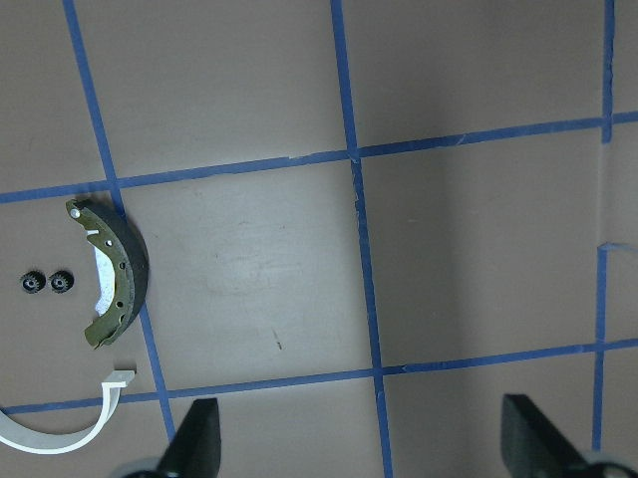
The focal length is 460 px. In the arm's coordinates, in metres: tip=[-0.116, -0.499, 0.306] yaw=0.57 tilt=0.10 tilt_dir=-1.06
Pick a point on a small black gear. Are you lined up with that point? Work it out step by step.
Small black gear: pixel (61, 281)
Where the gripper would land: (337, 233)
Offset right in the image ≈ -0.286 m
Offset up in the image ≈ -0.046 m
Image right, in the arm's axes = (cos(yaw), sin(yaw)) = (cos(0.57), sin(0.57)) = (0.842, 0.540)
Image up, in the arm's axes = (-sin(yaw), cos(yaw)) = (-0.540, 0.842)
Move = offset right × image right + offset up × image up = -0.286 × (0.842, 0.540) + (-0.046) × (-0.540, 0.842) = (-0.216, -0.193) m
New position = tip + move = (-0.116, -0.499) + (-0.216, -0.193) = (-0.332, -0.692) m
Length of the move = √((-0.216)² + (-0.193)²) = 0.290 m
Lined up (within 0.02 m)? 0.290 ≥ 0.02, so no
